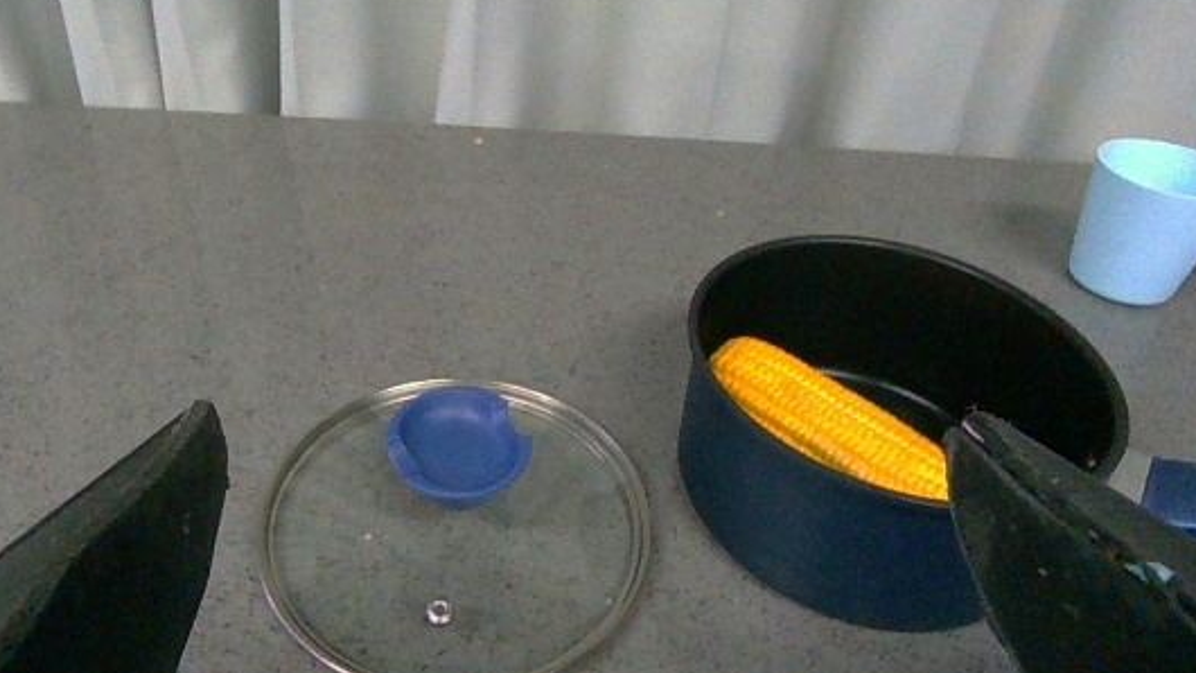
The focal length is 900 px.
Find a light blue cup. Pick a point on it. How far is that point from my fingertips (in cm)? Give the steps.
Where the fingertips would meet: at (573, 440), depth ~ 10.2 cm
Light blue cup: at (1151, 204), depth ~ 51.3 cm
Forward = object depth - fingertip depth = 51.3 - 10.2 = 41.1 cm
Right of the fingertips ~ 36.9 cm
Down from the fingertips ~ -4.8 cm
Straight-line distance = sqrt(forward**2 + right**2 + down**2) = sqrt(41.1**2 + 36.9**2 + (-4.8)**2) = 55.4 cm
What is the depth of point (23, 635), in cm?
6.6
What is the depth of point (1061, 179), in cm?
68.8
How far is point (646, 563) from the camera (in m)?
0.374
